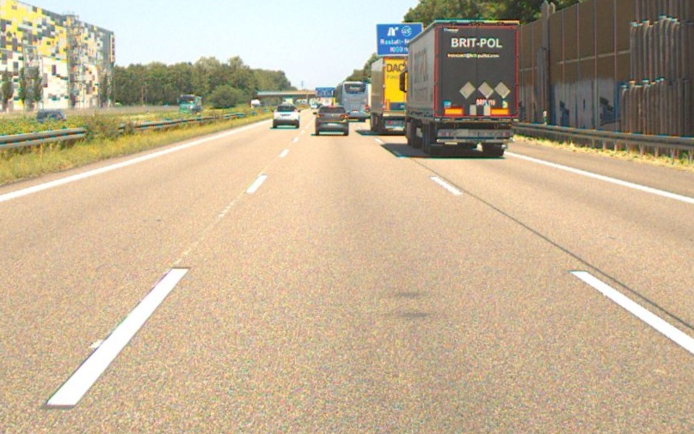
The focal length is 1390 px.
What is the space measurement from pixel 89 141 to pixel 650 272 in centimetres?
3419

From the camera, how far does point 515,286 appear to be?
12.1 meters

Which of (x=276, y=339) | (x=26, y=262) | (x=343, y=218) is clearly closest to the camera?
(x=276, y=339)

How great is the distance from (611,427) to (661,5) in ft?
146

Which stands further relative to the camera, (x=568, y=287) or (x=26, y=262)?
(x=26, y=262)

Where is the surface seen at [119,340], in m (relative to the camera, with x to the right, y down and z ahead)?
(-1.50, 0.77, 9.26)

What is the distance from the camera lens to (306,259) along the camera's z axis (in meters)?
14.2

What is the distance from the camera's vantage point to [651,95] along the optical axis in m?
49.5

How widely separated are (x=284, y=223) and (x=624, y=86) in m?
34.1

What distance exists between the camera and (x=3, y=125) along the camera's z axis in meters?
35.9

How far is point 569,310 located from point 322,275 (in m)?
2.85

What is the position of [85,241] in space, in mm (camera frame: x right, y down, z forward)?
(-2993, 259, 16020)

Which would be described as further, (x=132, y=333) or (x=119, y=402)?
(x=132, y=333)

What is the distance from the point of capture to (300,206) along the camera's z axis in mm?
21708

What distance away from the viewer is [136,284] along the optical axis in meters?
12.2

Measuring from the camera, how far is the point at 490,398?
7.46 m

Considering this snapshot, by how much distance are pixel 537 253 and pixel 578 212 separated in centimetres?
598

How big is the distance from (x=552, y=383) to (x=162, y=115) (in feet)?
206

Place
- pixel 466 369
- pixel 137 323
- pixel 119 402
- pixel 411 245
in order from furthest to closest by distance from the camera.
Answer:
pixel 411 245 → pixel 137 323 → pixel 466 369 → pixel 119 402

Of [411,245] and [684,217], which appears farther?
[684,217]

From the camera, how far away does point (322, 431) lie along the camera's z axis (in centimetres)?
672

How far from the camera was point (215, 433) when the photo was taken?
669 centimetres

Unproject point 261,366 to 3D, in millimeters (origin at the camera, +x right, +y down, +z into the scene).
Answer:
(-506, 843, 8326)
